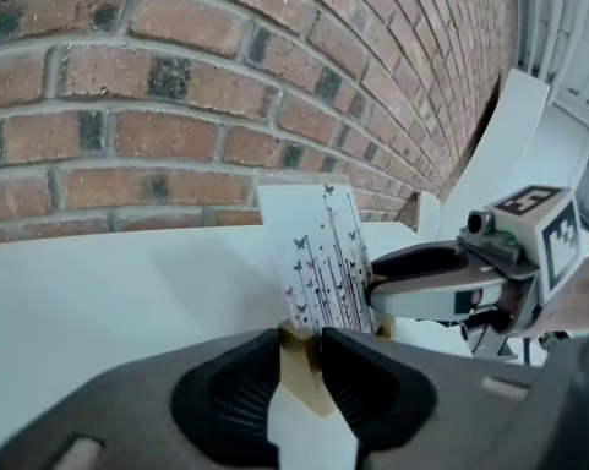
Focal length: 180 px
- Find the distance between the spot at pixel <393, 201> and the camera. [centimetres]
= 59.9
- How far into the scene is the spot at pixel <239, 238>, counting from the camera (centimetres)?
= 25.3
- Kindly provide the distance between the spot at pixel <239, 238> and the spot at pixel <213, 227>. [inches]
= 1.6
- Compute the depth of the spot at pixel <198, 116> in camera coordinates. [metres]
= 0.169
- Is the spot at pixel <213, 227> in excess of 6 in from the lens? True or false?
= True.
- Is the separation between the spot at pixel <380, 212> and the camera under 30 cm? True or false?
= False.
